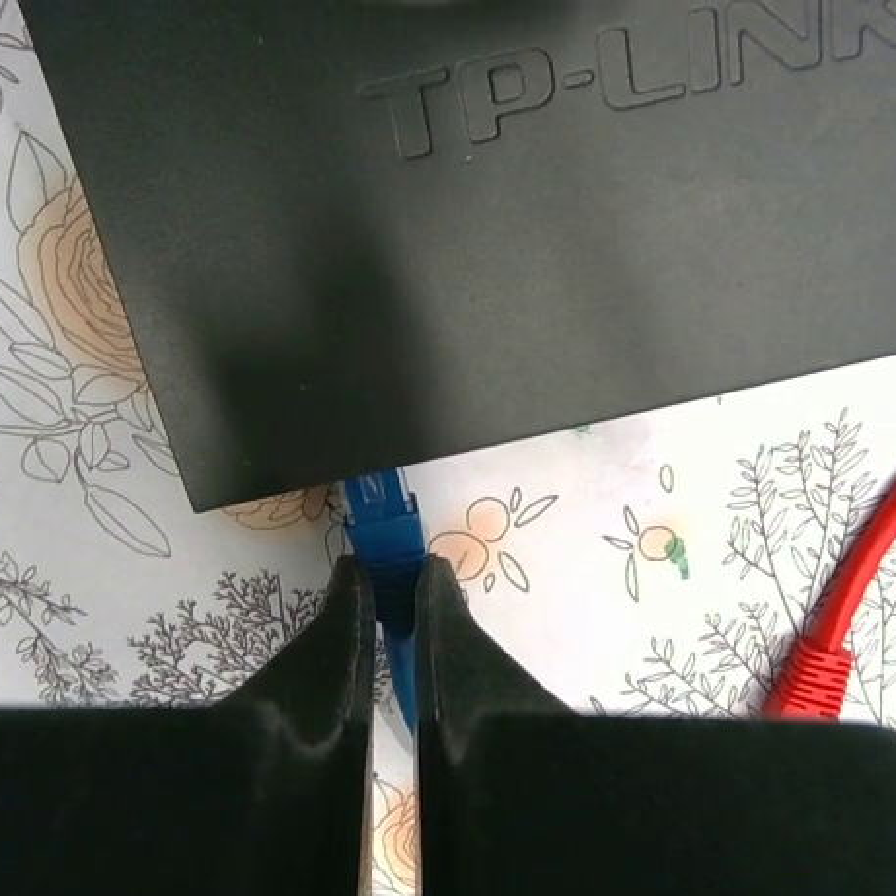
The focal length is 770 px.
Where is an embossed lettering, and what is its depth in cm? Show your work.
Location: (513, 82)
Edge pixels: (463, 105), (554, 83)
Apparent size = √((554 − 463)² + (105 − 83)²) = 94 px
True size ≈ 1.3 cm
Depth = focal length × true size / apparent size = 770 × 1.3 / 94 = 10.6 cm
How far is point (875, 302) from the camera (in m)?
0.117
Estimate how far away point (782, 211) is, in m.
0.111
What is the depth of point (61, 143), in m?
0.125
